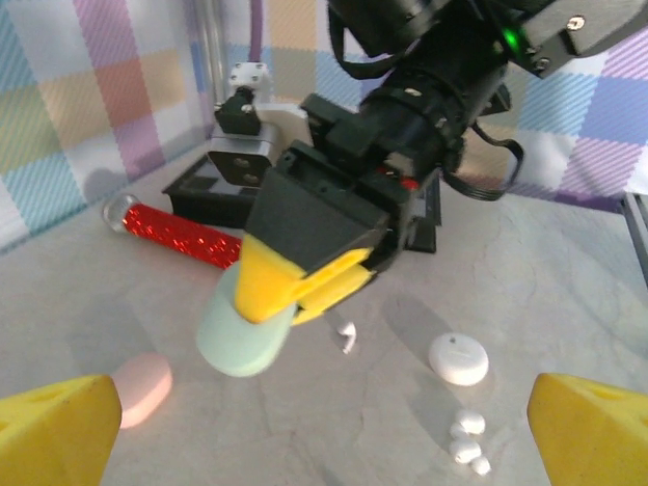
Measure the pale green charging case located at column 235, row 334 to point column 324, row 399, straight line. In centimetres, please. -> 16.7 cm
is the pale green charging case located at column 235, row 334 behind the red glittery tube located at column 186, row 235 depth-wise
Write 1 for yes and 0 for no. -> 0
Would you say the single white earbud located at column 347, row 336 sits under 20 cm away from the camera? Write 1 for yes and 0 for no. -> 0
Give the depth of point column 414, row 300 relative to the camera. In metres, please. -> 0.427 m
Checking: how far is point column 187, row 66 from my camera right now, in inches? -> 29.4 in
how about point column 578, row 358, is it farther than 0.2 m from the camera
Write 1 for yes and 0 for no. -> 1
